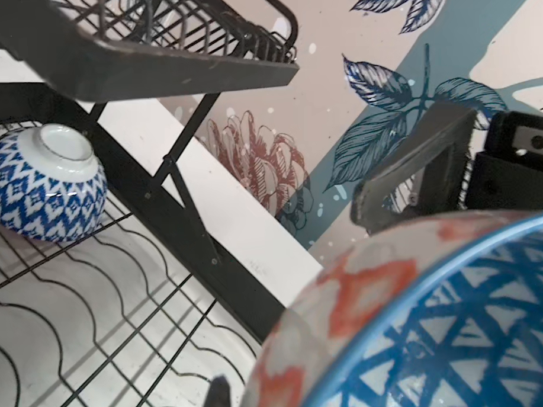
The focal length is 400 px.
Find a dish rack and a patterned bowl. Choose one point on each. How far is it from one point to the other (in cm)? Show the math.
Dish rack: pixel (18, 365), depth ≈ 25.7 cm
Patterned bowl: pixel (38, 185), depth ≈ 32.2 cm
Gap in the image plane ≈ 10.8 cm
Depth gap = 32.2 − 25.7 = 6.5 cm
Total distance = √(gap in the image plane² + depth gap²) = √(10.8² + 6.5²) = 12.6 cm
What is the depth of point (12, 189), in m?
0.316
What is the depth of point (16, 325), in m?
0.274
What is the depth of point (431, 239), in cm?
7.4
